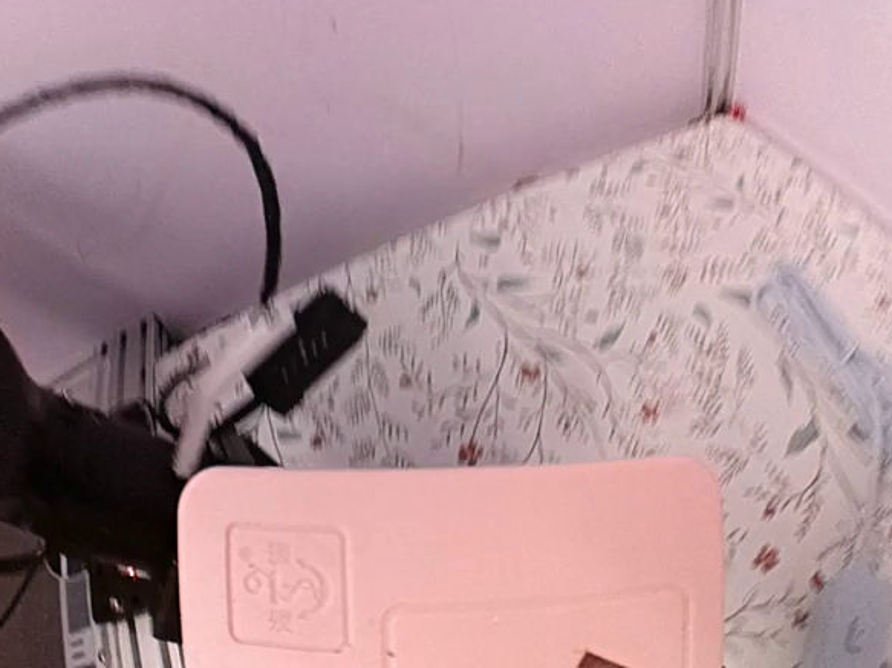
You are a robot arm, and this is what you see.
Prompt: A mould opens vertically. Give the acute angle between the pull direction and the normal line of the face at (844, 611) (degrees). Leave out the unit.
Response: 0

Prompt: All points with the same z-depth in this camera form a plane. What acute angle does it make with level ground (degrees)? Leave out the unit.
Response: 38

